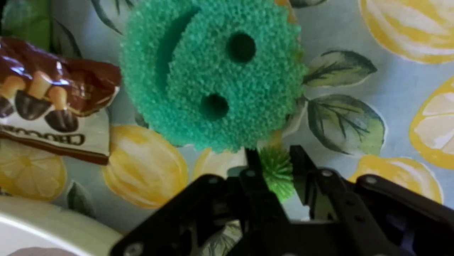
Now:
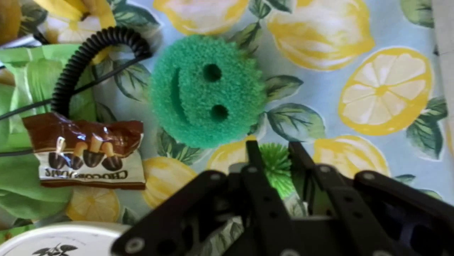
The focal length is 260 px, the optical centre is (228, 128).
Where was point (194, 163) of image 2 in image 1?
[184, 146]
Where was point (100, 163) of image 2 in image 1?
[42, 117]
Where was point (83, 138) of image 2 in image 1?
[20, 71]
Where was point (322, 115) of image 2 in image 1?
[387, 124]
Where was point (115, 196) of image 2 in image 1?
[62, 164]
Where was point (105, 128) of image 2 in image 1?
[58, 65]
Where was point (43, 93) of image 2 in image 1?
out of view
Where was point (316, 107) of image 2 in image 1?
[383, 111]
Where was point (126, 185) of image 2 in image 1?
[80, 154]
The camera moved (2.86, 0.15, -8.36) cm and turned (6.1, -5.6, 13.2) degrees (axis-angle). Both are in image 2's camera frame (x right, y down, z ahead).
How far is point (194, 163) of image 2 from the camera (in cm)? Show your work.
Match in image 1: (184, 146)
Lens distortion: small
With the camera's turn undone = (184, 146) rotated by (-6.1, 5.6, -13.2) degrees = (218, 180)
Parallax in x = 218 - 194 = 24 px
Pixels from centre = 218 - 228 = -10 px
Depth = (focal length × move right - pixels from centre × move ahead) / parallax = (260 × 2.86 - (-10) × (-8.36)) / 24 = (743.6 - 83.6) / 24 = 660 / 24 = 27.5 cm
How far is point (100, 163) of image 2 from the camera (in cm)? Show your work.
Match in image 1: (42, 117)
Lens distortion: small
With the camera's turn undone = (42, 117) rotated by (-6.1, 5.6, -13.2) degrees = (82, 182)
Parallax in y = 182 - 163 = 19 px
Pixels from centre = 182 - 128 = 54 px
Depth = (focal length × move down - pixels from centre × move ahead) / parallax = (260 × 0.15 - 54 × (-8.36)) / 19 = (39 - (-451.44)) / 19 = 490.44 / 19 = 25.8 cm
